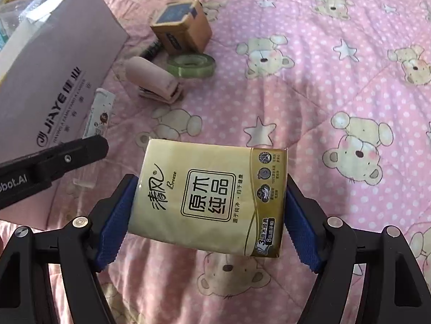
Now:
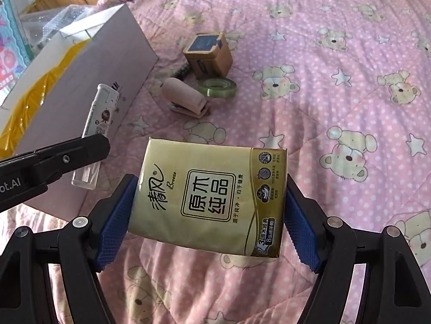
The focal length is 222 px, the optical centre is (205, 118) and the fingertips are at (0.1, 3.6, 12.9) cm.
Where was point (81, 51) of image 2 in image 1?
[36, 35]
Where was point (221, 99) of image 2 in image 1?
[197, 80]
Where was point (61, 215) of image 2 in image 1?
[29, 221]
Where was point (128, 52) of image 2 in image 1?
[93, 31]
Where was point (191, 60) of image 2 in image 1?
[160, 34]
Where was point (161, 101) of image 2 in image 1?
[129, 85]
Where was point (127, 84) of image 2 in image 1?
[92, 68]
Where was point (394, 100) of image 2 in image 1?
[409, 80]
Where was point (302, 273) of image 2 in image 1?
[298, 301]
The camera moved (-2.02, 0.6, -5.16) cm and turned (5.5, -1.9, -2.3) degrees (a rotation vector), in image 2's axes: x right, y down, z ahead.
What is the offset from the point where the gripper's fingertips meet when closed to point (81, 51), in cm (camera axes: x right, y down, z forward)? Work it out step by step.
Same point in image 1: (36, 35)
Lens distortion: too large to triangulate
Estimated depth ≈ 23.9 cm
Right of the camera ≈ -15.6 cm
Down from the camera ≈ -8.4 cm
Offset = (right, down, depth) - fingertips = (-15.6, -8.4, 23.9) - (0.1, 3.6, 12.9) = (-15.7, -12.0, 11.0) cm
Would the fingertips close on that exact spot? no
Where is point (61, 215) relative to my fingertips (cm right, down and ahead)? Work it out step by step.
Same point in image 1: (29, 221)
Lens distortion: too large to triangulate
Estimated depth ≈ 21.9 cm
Right of the camera ≈ -18.3 cm
Down from the camera ≈ 12.3 cm
Offset = (right, down, depth) - fingertips = (-18.3, 12.3, 21.9) - (0.1, 3.6, 12.9) = (-18.4, 8.7, 9.0) cm
Would the fingertips close on that exact spot? no
